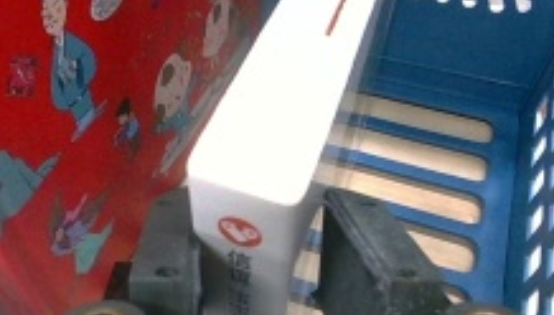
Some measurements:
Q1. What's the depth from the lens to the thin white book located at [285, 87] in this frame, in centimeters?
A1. Roughly 7.7 cm from the viewpoint.

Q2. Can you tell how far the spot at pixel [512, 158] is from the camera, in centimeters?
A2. About 25.5 cm.

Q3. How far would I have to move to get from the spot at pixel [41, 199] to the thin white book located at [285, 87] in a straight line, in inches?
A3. It's about 3.8 in.

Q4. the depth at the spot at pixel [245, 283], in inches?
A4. I'd say 3.2 in.

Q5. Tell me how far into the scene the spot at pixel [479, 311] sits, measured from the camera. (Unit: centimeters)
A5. It's roughly 7.1 cm from the lens.

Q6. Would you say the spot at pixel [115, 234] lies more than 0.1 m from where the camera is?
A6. yes

